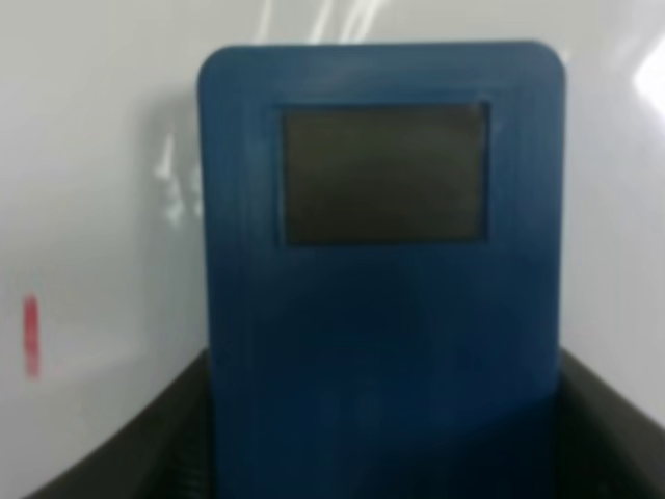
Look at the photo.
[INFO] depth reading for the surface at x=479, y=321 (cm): 9
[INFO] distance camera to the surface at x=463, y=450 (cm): 9
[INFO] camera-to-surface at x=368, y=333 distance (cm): 9
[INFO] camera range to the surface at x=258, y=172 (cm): 9
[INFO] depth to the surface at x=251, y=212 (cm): 9
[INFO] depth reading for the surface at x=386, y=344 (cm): 9
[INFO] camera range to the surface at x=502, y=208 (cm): 9
